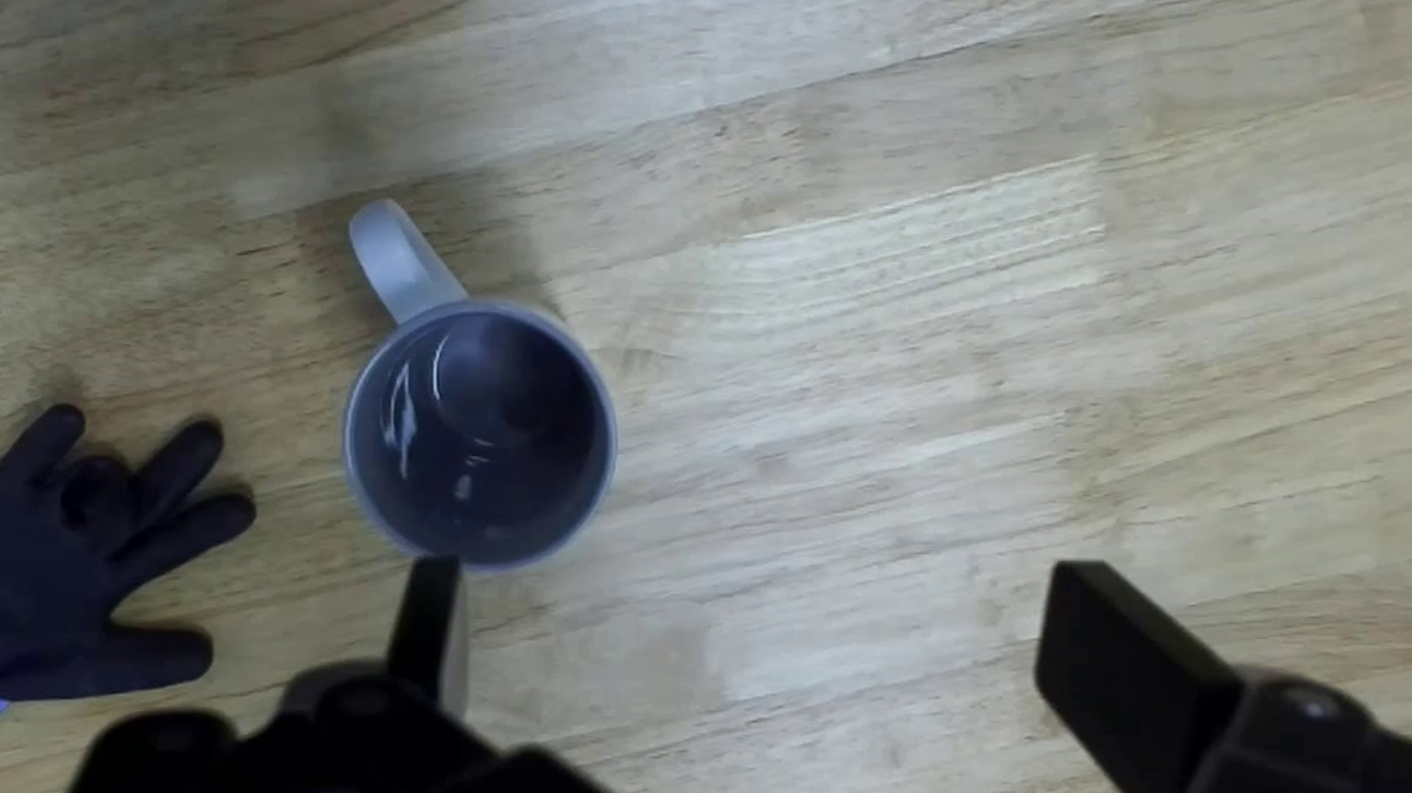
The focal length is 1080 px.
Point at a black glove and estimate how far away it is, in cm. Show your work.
Pixel: (18, 575)
Opposite edges: (73, 698), (98, 453)
Size in the image = √((98 - 73)² + (698 - 453)²) = 246 px
Physical size ≈ 11.1 cm
Depth = focal length × physical size / size in the image = 1080 × 11.1 / 246 = 48.7 cm
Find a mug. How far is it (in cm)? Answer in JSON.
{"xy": [480, 437], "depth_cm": 44.8}
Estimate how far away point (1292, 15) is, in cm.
41.6
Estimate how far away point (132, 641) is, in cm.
47.3
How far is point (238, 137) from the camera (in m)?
0.427
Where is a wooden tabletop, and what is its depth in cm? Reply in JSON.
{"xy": [861, 348], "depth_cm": 44.9}
